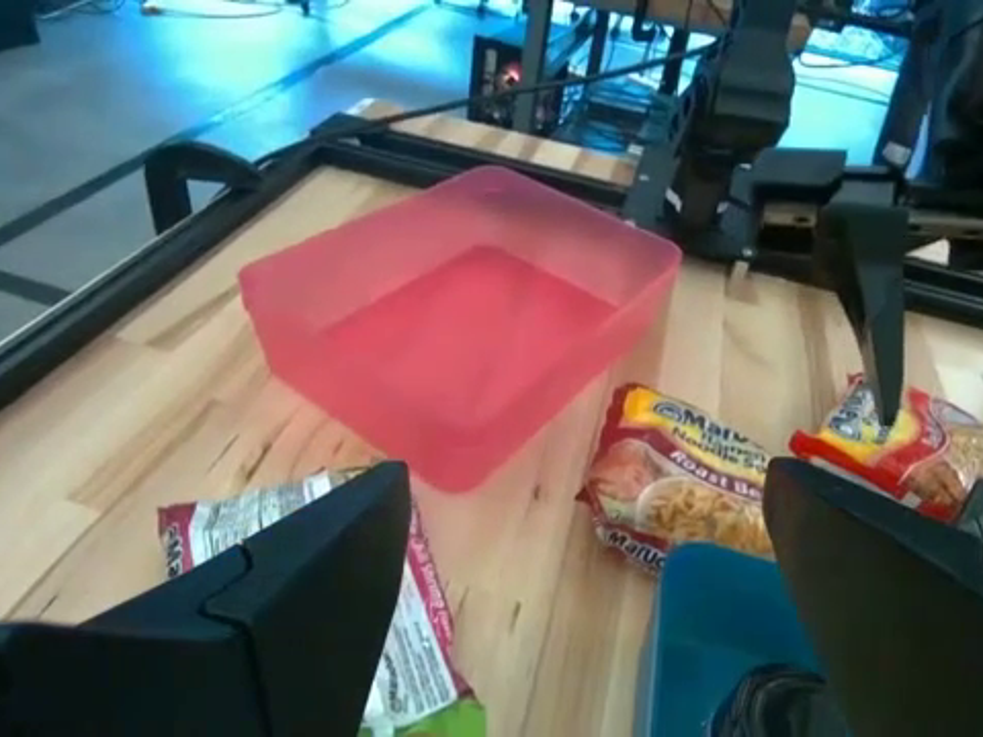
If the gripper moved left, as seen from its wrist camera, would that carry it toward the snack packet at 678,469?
No
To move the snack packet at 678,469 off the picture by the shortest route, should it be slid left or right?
Right
